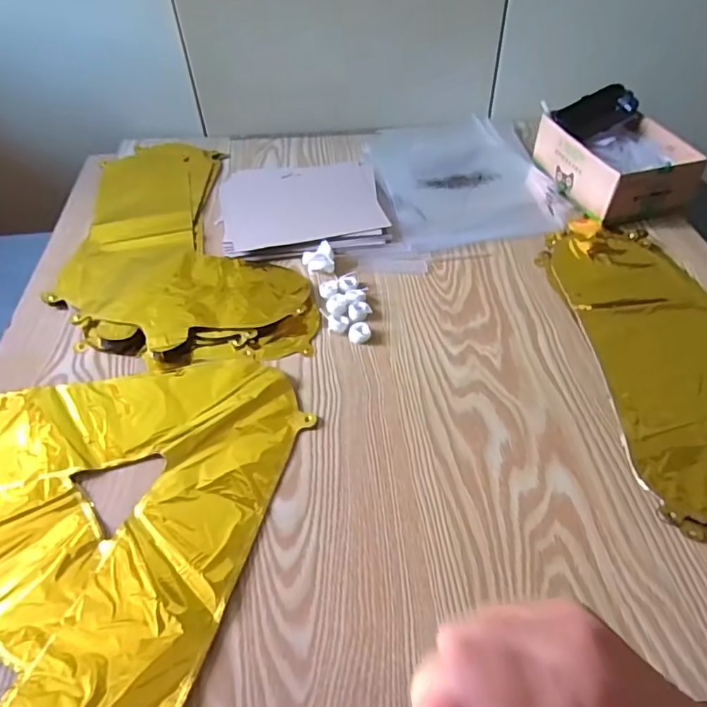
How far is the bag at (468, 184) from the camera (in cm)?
73.3
